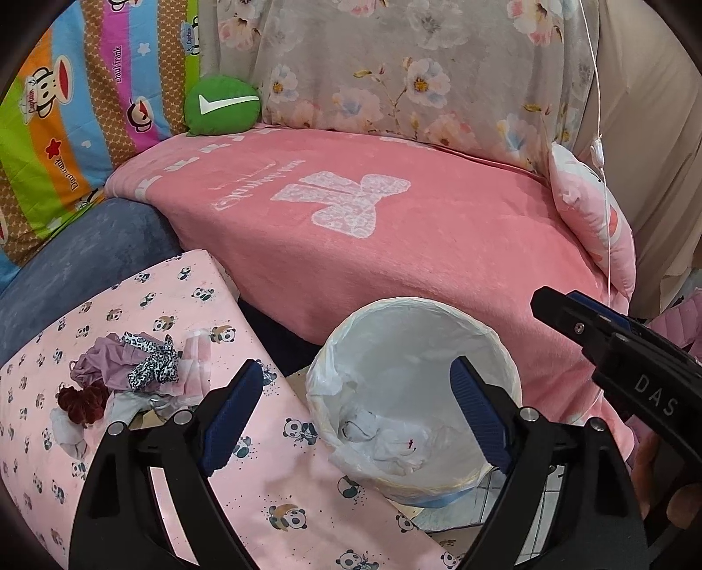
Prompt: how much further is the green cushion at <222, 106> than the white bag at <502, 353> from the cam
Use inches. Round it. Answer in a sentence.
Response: How much farther the green cushion at <222, 106> is than the white bag at <502, 353> from the camera: 21 inches.

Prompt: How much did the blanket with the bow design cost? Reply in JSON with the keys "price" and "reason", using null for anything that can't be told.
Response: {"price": null, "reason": "The photo doesn't show what the blanket cost, so I can't tell."}

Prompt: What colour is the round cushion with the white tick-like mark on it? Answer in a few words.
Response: Green

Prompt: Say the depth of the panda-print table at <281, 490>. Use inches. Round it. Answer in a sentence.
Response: The distance between the lens and the panda-print table at <281, 490> is 7 inches.

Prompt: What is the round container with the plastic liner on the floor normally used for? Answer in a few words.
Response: Holding rubbish

